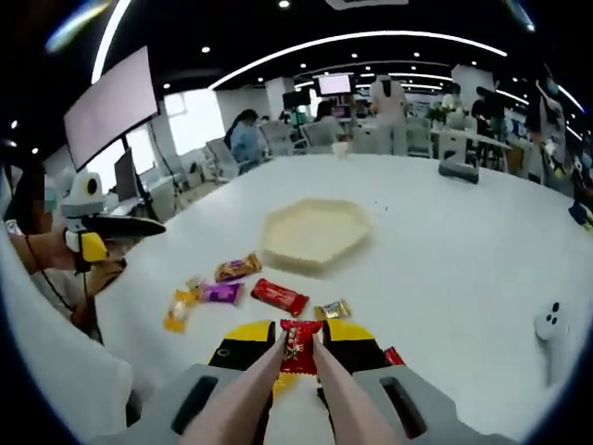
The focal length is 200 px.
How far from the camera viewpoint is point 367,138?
2254 millimetres

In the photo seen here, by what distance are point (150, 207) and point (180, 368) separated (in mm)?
907

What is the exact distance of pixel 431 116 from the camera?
6.427 feet

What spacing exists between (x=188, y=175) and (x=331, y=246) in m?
4.928

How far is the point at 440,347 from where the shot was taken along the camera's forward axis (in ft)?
0.494

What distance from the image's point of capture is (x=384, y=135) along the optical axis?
1.933m

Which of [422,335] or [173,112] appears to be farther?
[173,112]

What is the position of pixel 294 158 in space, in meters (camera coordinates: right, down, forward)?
(-0.033, -0.397, 1.052)

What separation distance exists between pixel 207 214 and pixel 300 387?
57.5cm

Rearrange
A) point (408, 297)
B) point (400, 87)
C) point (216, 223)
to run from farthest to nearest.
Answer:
1. point (400, 87)
2. point (216, 223)
3. point (408, 297)

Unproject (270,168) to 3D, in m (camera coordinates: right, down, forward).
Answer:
(-0.152, -0.312, 0.955)

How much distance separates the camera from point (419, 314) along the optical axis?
0.647ft

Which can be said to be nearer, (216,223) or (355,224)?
(355,224)

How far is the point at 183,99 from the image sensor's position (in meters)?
3.593

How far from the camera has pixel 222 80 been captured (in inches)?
148.49

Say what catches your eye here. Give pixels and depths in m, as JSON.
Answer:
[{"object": "cream hexagonal container", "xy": [315, 232], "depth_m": 0.390}, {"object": "red bar", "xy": [281, 297], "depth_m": 0.255}, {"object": "small red wrapped candy", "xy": [301, 343], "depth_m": 0.100}]

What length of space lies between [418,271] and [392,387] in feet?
0.845

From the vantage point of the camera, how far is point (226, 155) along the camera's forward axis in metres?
1.829
